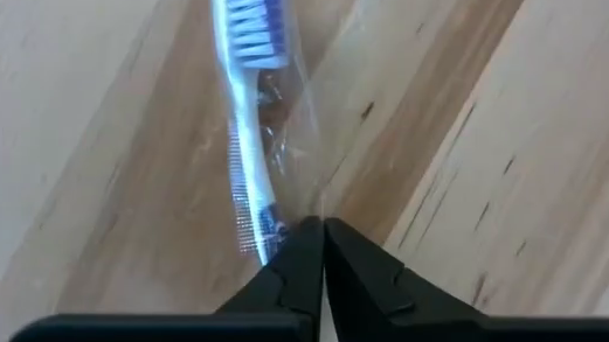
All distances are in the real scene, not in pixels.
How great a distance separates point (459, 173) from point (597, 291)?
0.213ft

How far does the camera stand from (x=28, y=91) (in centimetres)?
8.5

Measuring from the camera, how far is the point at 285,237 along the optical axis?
9.6 cm

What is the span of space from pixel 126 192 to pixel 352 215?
59 millimetres

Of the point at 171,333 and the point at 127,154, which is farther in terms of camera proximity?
the point at 127,154

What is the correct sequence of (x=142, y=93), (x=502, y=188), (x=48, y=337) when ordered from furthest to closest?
(x=502, y=188) → (x=142, y=93) → (x=48, y=337)

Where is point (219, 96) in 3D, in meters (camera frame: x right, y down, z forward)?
(-0.021, -0.019, 0.094)

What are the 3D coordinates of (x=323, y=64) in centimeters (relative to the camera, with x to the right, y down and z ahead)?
(0.5, -2.7, 9.8)

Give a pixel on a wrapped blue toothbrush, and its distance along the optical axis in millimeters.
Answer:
(249, 134), 93 millimeters

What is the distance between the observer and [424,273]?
11.2 cm

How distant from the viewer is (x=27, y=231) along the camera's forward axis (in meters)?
0.088

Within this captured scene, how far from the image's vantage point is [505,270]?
0.118 meters

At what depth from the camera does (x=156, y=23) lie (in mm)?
89

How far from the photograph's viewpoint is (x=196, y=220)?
3.79 inches

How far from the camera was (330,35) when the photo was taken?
0.098 m

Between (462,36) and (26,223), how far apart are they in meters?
0.123

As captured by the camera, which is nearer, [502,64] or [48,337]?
[48,337]

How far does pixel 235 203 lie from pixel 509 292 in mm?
88
